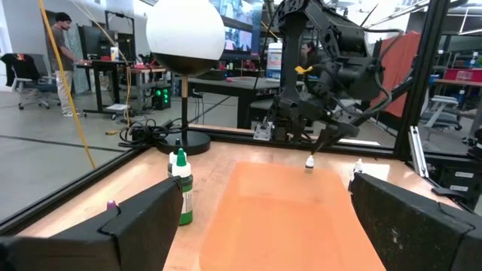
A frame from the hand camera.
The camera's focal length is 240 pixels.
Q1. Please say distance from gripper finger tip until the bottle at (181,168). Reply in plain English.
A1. The gap from the gripper tips to the bottle at (181,168) is around 26.8 cm.

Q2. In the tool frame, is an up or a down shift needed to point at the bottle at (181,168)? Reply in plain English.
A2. In the gripper's own frame, pointing straight at the bottle at (181,168) requires the gripper to move down.

